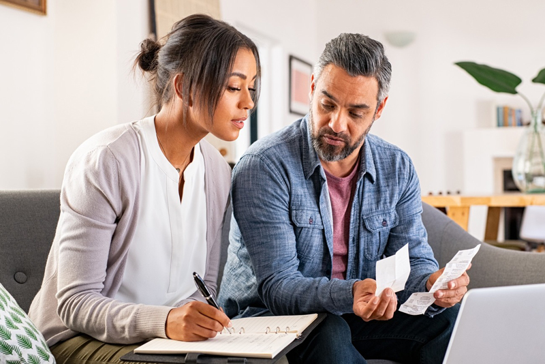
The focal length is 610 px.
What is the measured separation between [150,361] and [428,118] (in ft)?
17.7

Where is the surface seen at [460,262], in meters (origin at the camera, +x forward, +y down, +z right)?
(1.22, 0.16, 0.38)

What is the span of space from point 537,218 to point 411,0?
261cm

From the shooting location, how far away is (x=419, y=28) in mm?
6051

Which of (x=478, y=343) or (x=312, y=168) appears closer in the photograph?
(x=478, y=343)

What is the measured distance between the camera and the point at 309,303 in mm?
1335

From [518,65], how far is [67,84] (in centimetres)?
438

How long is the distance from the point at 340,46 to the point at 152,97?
50cm

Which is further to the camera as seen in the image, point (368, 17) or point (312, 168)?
point (368, 17)

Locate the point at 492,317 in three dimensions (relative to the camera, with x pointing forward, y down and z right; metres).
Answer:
(1.02, 0.23, 0.37)

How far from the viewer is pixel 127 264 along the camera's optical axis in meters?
1.29

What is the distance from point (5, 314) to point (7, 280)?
18.3 inches

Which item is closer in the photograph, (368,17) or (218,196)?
(218,196)

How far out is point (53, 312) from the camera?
1228mm

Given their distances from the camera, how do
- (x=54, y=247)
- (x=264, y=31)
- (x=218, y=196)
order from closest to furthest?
(x=54, y=247) → (x=218, y=196) → (x=264, y=31)

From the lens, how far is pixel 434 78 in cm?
600

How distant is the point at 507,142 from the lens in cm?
576

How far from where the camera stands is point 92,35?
316 cm

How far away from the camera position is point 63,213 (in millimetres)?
1203

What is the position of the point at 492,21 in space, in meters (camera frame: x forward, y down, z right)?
(5.88, -1.56, 2.13)

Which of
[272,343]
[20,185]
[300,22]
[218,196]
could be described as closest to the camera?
[272,343]

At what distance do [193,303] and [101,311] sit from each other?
0.62ft

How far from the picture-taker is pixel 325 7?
20.6ft
